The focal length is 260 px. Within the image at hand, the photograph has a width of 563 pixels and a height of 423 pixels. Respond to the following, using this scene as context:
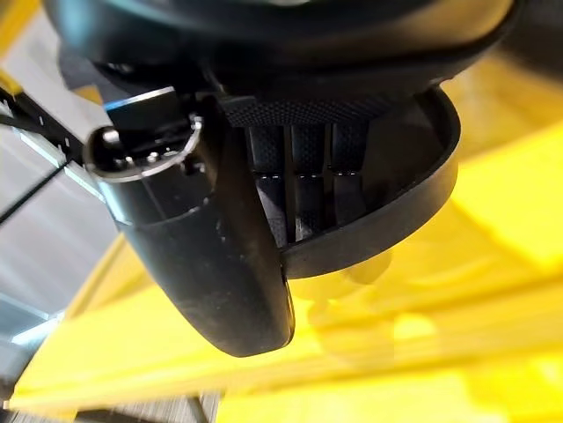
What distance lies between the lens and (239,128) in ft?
0.22

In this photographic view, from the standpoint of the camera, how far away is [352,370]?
0.16m

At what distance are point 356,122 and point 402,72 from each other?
1.50 inches

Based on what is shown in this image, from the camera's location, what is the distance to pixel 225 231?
6.2 cm

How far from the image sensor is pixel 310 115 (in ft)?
0.21

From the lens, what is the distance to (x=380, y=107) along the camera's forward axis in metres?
0.06

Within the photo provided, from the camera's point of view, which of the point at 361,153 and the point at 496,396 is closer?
the point at 361,153

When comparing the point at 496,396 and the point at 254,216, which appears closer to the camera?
the point at 254,216

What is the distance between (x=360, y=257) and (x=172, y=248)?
2.41 inches

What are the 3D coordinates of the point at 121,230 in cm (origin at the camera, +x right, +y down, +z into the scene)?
(-3.7, 0.2, 6.3)

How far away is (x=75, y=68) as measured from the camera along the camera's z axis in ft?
0.16

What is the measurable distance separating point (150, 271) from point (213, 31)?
0.06 metres

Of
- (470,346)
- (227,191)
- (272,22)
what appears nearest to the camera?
(272,22)

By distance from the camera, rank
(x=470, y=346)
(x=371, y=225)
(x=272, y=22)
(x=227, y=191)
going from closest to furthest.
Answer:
(x=272, y=22)
(x=227, y=191)
(x=371, y=225)
(x=470, y=346)

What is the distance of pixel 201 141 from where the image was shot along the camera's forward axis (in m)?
0.05

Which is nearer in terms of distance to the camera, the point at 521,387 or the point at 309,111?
the point at 309,111

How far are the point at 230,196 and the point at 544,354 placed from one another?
18.9cm

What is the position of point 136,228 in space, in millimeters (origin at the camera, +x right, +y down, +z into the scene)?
(-32, 2, 59)

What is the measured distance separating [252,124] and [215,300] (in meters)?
0.05

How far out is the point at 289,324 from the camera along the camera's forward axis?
9.0 centimetres

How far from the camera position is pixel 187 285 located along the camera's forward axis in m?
0.07

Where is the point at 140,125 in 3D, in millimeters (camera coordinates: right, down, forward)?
(-28, -19, 54)
